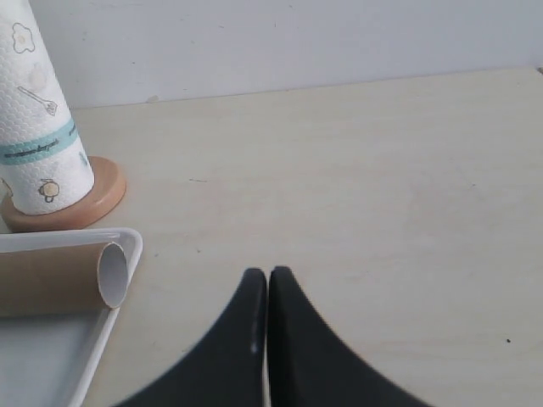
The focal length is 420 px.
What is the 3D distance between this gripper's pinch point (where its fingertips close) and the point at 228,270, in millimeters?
248

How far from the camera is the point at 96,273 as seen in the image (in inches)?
11.93

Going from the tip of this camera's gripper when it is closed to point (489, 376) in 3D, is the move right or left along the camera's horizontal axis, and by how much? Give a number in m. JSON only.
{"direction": "right", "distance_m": 0.138}

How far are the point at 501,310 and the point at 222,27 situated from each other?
494 millimetres

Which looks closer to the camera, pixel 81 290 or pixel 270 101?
pixel 81 290

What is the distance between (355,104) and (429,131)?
0.119 m

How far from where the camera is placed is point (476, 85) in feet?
1.973

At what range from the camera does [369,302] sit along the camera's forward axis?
0.320m

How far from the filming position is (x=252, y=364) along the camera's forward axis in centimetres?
7.1

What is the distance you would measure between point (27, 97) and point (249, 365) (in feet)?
1.218

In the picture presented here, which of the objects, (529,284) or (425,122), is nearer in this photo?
(529,284)

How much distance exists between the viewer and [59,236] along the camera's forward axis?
41.0cm

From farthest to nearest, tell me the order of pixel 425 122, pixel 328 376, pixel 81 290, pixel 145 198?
1. pixel 425 122
2. pixel 145 198
3. pixel 81 290
4. pixel 328 376

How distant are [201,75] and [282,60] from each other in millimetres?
128

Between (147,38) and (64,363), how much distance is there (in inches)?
18.25

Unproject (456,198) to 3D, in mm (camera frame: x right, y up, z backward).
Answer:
(179, -12, -406)

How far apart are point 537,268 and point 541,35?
422 millimetres

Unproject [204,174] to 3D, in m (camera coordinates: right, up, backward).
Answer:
(-0.078, 0.014, -0.490)

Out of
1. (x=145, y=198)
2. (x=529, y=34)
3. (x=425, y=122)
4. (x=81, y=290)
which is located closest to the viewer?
(x=81, y=290)

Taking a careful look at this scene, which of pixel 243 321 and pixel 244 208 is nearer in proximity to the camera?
pixel 243 321

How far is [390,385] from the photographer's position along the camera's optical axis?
2.60 inches

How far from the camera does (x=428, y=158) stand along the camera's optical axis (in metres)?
0.467

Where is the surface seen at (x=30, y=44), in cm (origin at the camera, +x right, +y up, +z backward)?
(-19.9, 11.8, -35.0)

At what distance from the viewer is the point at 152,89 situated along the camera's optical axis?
26.17 inches

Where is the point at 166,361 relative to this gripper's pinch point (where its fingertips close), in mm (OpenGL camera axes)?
(-73, -92, -178)

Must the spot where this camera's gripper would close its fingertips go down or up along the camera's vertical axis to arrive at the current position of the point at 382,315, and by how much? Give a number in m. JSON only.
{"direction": "down", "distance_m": 0.063}

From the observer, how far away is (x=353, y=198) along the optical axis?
0.423 meters
